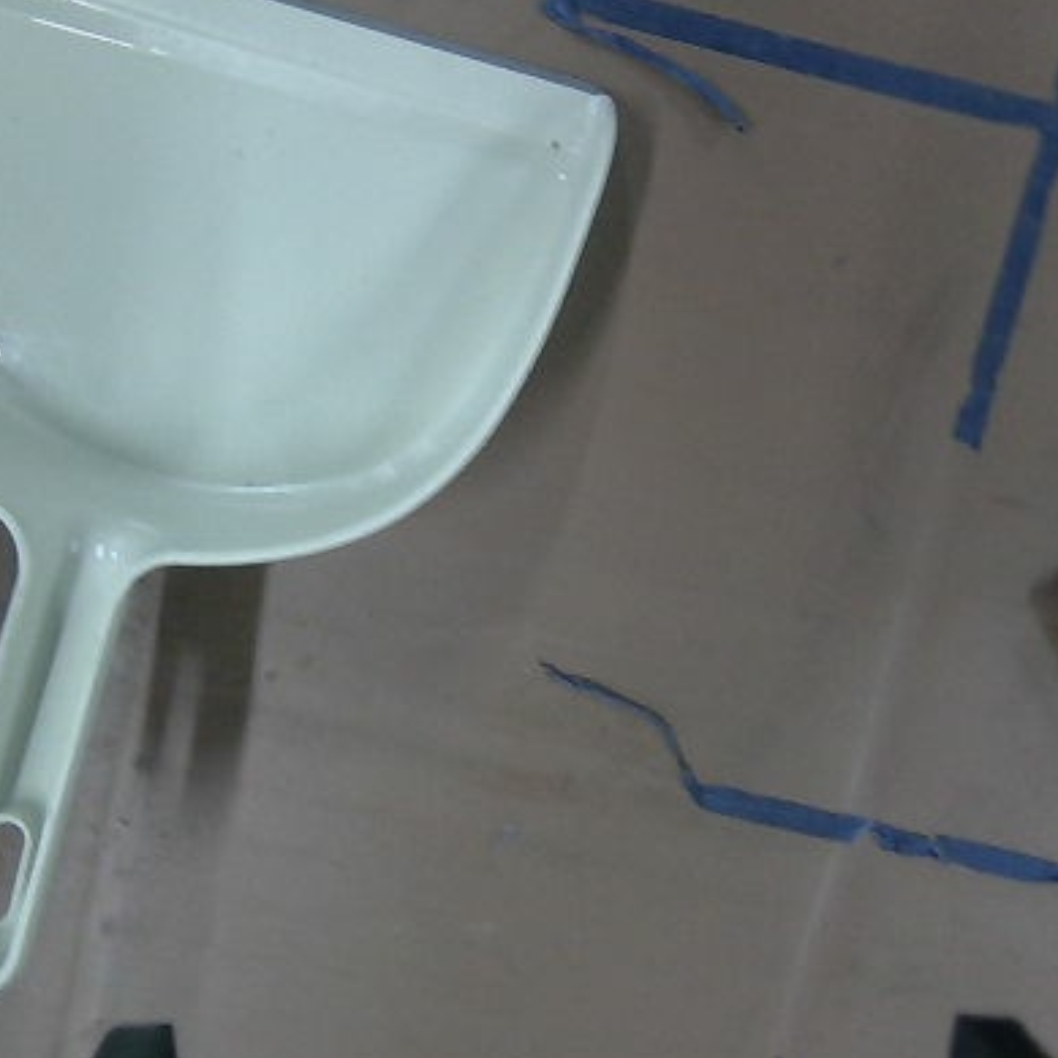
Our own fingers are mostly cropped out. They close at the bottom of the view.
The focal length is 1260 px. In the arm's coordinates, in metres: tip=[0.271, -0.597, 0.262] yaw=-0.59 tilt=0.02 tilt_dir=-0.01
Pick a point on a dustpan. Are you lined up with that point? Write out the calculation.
Dustpan: at (183, 262)
Where the gripper would land: (489, 687)
Gap right in the picture ≈ -0.095 m
Gap up in the picture ≈ 0.141 m
Picture right, in the arm's axes = (cos(yaw), sin(yaw)) = (cos(-0.59), sin(-0.59)) = (0.831, -0.556)
Picture up, in the arm's axes = (-sin(yaw), cos(yaw)) = (0.556, 0.831)
Move = gap right × picture right + gap up × picture up = -0.095 × (0.831, -0.556) + 0.141 × (0.556, 0.831) = (-0.001, 0.170) m
Target = tip + move = (0.271, -0.597) + (-0.001, 0.170) = (0.270, -0.427) m
Length of the move = √((-0.001)² + 0.170²) = 0.170 m
Lined up (within 0.02 m)? 0.170 ≥ 0.02, so no
